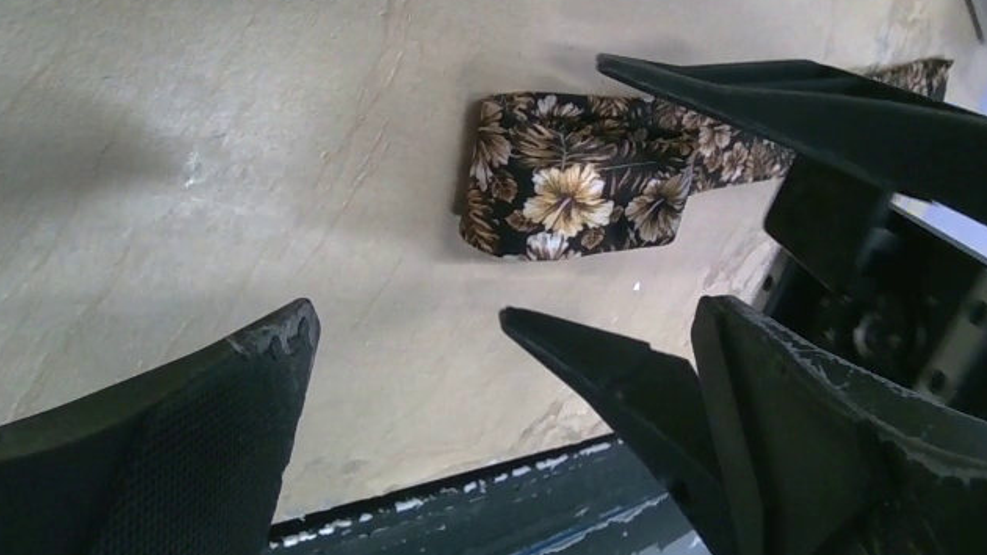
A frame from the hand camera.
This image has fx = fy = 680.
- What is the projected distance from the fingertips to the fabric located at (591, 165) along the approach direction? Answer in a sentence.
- Depth-wise, along the approach, the fabric located at (591, 165) lies in front of the fingers by 6.5 centimeters.
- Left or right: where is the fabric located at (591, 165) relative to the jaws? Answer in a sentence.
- Compared with the jaws, the fabric located at (591, 165) is off to the right.
